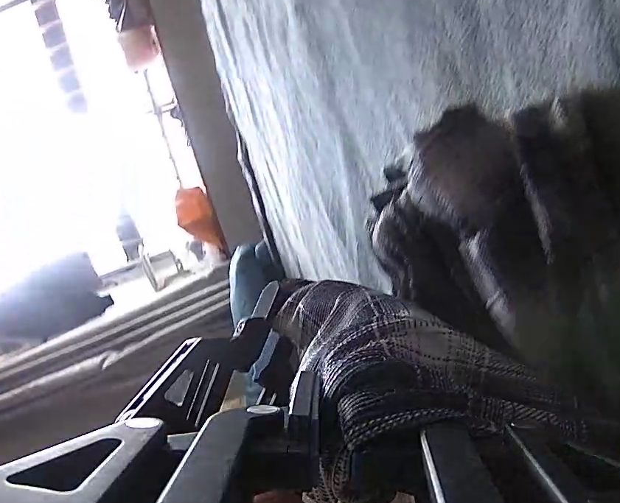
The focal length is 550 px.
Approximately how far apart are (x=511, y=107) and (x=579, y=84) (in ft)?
0.139

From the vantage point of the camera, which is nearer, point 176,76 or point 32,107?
point 176,76

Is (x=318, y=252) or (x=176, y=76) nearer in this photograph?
(x=318, y=252)

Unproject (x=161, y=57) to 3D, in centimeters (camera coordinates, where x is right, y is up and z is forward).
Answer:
(-53.8, 69.5, 184.4)

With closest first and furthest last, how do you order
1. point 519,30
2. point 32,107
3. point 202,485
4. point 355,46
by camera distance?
point 202,485
point 519,30
point 355,46
point 32,107

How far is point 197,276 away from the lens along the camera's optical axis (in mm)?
2250

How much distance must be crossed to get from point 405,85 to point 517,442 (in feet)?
0.750

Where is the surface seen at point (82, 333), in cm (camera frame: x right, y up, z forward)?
(-97.5, -34.6, 219.9)

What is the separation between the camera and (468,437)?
8.3cm

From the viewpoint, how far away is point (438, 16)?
8.35 inches

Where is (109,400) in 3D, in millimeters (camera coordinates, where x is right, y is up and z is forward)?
(-861, -630, 2180)

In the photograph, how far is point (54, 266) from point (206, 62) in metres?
1.253

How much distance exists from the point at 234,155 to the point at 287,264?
897 millimetres

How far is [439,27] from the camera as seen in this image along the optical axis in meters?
0.216

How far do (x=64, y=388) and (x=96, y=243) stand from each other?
2.510 ft

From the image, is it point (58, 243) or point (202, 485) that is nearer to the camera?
point (202, 485)

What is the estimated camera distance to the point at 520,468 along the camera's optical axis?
0.075 m

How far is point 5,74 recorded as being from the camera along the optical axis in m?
2.218

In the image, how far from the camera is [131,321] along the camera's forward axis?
86.43 inches

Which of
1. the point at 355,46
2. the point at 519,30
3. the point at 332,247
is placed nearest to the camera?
the point at 519,30

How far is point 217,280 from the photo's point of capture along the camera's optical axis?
2.198m

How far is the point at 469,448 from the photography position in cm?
7.9

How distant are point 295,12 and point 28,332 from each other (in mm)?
2423
